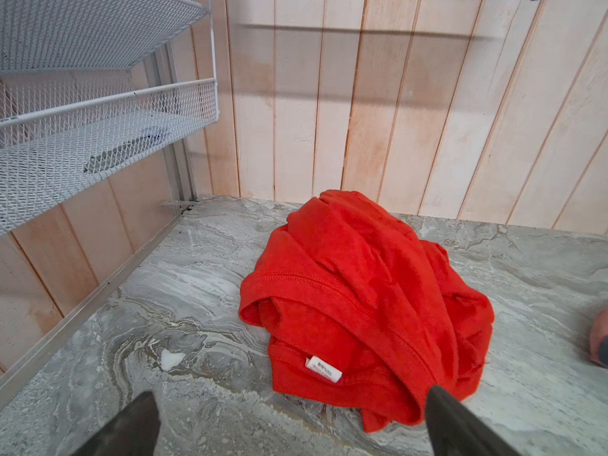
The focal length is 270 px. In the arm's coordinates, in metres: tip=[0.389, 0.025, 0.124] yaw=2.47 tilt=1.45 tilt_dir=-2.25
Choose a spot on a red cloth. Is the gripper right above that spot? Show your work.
Red cloth: at (356, 294)
Spot straight below the gripper: below the picture
Error right in the picture ≈ 0.059 m
Error up in the picture ≈ 0.121 m
Picture right, in the arm's axes = (cos(yaw), sin(yaw)) = (cos(2.47), sin(2.47)) = (-0.783, 0.622)
Picture up, in the arm's axes = (-sin(yaw), cos(yaw)) = (-0.622, -0.783)
Move = error right * picture right + error up * picture up = 0.059 * (-0.783, 0.622) + 0.121 * (-0.622, -0.783) = (-0.121, -0.058) m
Target = tip + move = (0.389, 0.025) + (-0.121, -0.058) = (0.268, -0.033) m
Distance to move = sqrt((-0.121)^2 + (-0.058)^2) = 0.134 m
Lined up (within 0.02 m)? 0.134 >= 0.02, so no
